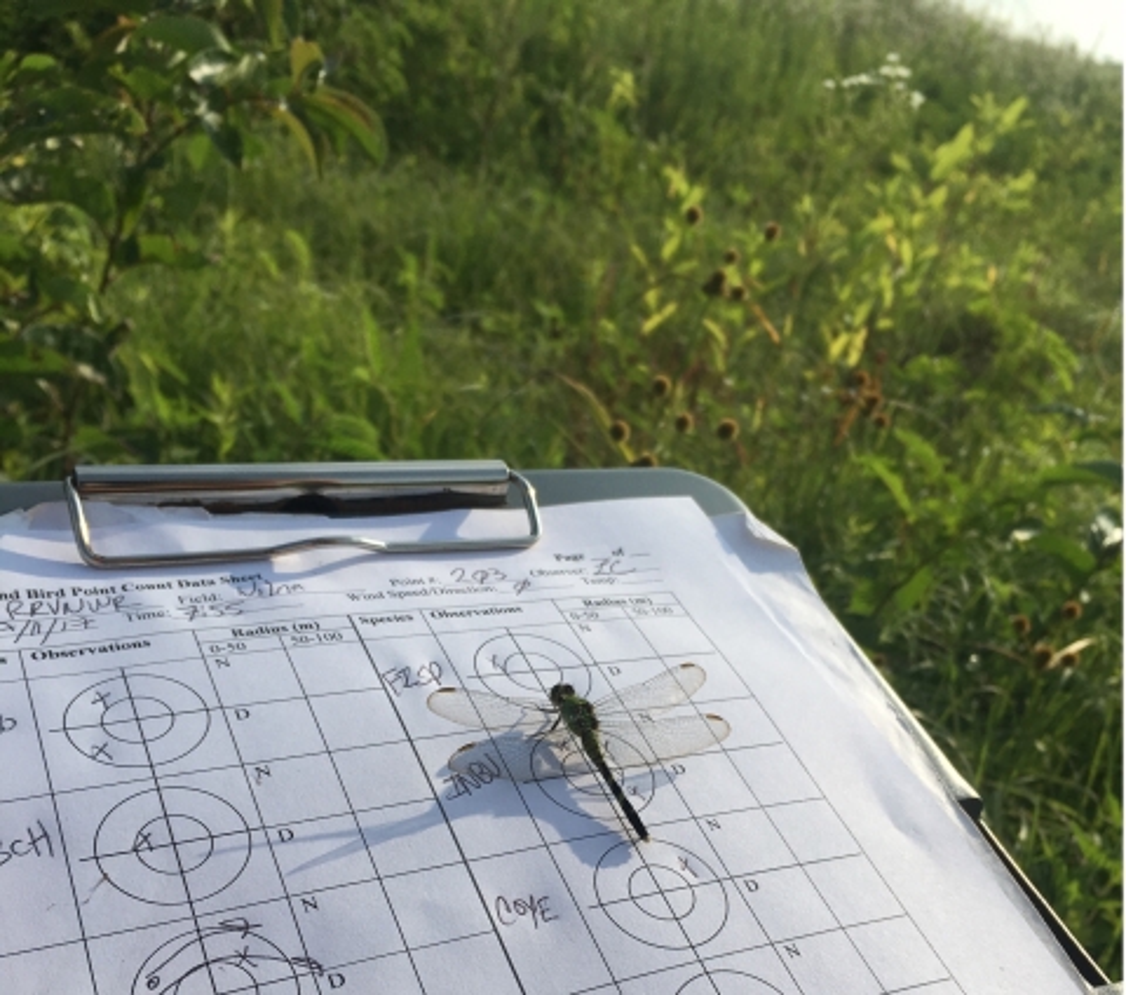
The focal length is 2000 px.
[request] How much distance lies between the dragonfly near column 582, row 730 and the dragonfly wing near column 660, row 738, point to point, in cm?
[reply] Around 1.9 cm
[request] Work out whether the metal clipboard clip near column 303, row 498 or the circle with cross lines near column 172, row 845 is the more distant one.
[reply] The metal clipboard clip
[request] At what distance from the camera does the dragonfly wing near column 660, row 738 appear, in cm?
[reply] Around 47.8 cm
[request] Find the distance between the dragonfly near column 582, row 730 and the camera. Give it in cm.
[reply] Around 47.6 cm
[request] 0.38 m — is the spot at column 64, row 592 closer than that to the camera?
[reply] No
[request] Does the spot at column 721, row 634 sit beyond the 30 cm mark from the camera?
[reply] Yes
